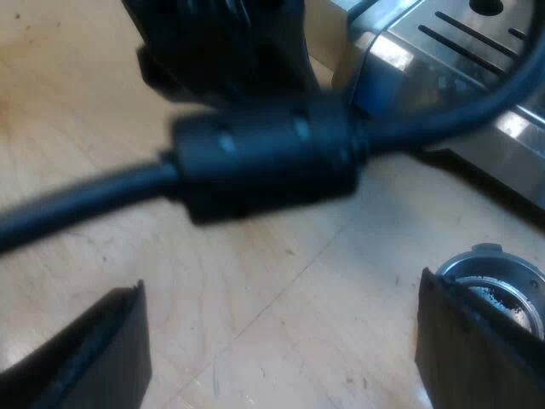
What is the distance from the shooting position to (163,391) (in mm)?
251

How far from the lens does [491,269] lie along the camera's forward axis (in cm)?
24.4

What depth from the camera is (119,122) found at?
13.41 inches

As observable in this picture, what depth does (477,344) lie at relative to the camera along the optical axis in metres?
0.090

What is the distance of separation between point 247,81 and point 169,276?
142 mm

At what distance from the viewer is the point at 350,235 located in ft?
0.952

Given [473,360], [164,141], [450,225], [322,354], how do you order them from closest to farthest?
[473,360] < [322,354] < [450,225] < [164,141]

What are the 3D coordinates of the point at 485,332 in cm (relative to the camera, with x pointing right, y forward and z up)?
(3.4, 8.7, -2.0)

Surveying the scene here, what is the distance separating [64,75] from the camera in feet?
1.195

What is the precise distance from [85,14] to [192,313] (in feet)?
0.854

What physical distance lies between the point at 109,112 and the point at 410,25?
196mm

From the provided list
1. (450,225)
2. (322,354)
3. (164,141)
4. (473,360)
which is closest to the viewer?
(473,360)

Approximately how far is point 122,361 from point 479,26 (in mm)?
274

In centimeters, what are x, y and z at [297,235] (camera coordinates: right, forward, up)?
(1.0, 29.1, -1.2)

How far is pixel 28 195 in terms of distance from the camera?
1.028 ft

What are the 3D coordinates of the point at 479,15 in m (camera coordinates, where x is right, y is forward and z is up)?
(0.112, 0.296, 0.112)

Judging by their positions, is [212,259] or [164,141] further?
[164,141]

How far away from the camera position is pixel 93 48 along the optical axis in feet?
1.239

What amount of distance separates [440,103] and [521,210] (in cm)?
7.9

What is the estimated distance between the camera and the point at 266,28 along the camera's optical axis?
6.09 inches

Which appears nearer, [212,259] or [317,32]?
[212,259]

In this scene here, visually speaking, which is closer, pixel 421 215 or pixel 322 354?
pixel 322 354

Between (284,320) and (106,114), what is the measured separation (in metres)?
0.185
